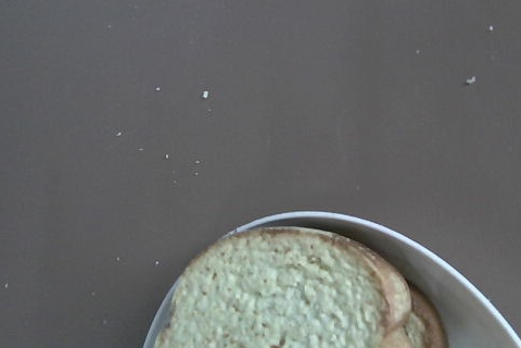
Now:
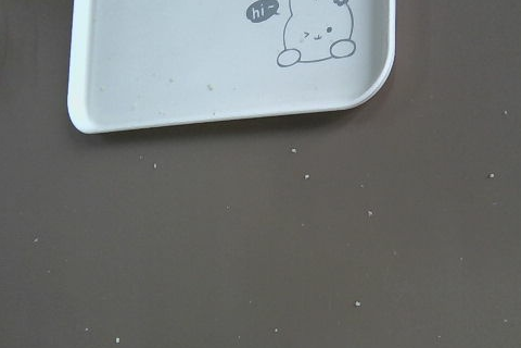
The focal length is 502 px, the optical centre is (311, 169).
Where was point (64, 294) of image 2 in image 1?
[129, 51]
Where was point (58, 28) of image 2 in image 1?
out of view
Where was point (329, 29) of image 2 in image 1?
out of view
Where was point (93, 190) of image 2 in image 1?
out of view
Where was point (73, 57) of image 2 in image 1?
out of view
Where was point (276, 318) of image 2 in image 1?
[491, 12]
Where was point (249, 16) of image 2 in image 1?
out of view
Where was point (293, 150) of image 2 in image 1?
out of view
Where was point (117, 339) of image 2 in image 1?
[206, 95]
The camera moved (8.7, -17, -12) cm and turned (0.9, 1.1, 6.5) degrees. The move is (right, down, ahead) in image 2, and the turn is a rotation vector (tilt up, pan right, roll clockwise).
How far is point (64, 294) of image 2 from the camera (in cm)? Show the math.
Same point in image 1: (129, 51)
Lens distortion: small
Without the rotation = (129, 51) rotated by (-0.9, -1.1, -6.5) degrees = (107, 80)
Parallax in y = 80 - 294 = -214 px
Pixels from centre = 80 - 169 = -89 px
Depth = (focal length · move down - pixels from centre · move ahead) / parallax = (502 · (-17) - (-89) · (-12)) / (-214) = (-8534 - 1068) / (-214) = -9602 / (-214) = 44.9 cm
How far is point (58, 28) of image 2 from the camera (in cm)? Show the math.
Same point in image 1: out of view, so can't triangulate
Estimated depth ≈ 49.1 cm
